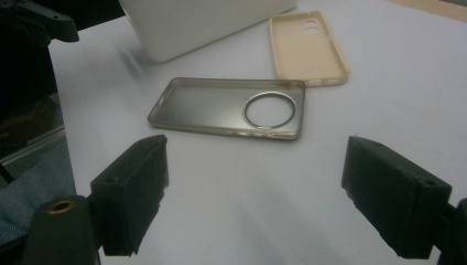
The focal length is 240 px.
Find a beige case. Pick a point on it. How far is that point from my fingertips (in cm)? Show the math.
Where the fingertips would meet: pixel (252, 146), depth ≈ 11.2 cm
Beige case: pixel (308, 57), depth ≈ 30.9 cm
Forward = object depth - fingertip depth = 30.9 - 11.2 = 19.7 cm
Right of the fingertips ≈ 8.9 cm
Down from the fingertips ≈ -10.3 cm
Straight-line distance = √(forward² + right² + down²) = √(19.7² + 8.9² + (-10.3)²) = 23.9 cm
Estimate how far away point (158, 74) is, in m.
0.33
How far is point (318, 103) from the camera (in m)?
0.26
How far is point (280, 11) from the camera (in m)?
0.39
